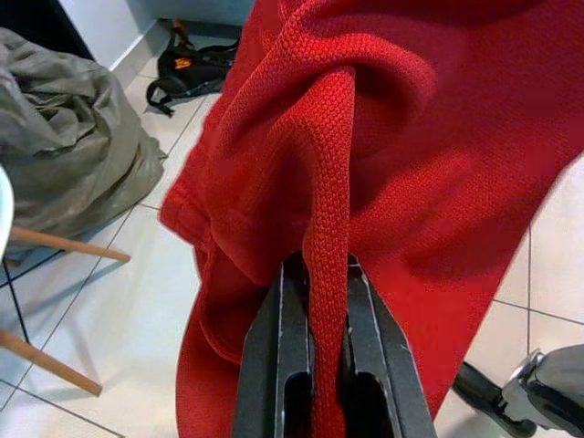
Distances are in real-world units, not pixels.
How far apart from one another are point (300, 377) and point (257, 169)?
1.72 inches

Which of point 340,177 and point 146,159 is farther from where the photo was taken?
point 146,159

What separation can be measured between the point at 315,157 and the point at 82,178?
39.27 inches

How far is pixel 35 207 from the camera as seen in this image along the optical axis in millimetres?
898

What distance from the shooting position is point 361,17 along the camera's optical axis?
76mm

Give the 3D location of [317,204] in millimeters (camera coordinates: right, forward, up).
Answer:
(4, 71, 3)

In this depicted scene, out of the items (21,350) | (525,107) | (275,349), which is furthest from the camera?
(21,350)

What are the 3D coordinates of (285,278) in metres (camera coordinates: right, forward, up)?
(-0.002, 0.081, -0.013)

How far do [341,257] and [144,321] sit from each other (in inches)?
37.17

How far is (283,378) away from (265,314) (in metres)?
0.015

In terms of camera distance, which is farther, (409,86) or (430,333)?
(430,333)

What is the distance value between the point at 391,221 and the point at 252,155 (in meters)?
0.042

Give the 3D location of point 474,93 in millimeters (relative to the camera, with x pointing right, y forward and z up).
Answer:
(45, 91, 31)

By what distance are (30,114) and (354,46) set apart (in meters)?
0.906

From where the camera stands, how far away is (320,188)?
0.227 feet

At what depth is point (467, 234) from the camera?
0.107 metres

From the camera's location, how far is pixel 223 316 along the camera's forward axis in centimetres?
11.2

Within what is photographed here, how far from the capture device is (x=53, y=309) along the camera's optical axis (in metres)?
0.925

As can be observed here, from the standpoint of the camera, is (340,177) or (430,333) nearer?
(340,177)

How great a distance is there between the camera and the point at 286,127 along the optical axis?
0.232ft

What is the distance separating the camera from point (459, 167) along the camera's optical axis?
0.100 meters

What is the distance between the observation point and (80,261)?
0.991 metres

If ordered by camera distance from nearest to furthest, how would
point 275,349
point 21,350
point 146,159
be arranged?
point 275,349
point 21,350
point 146,159
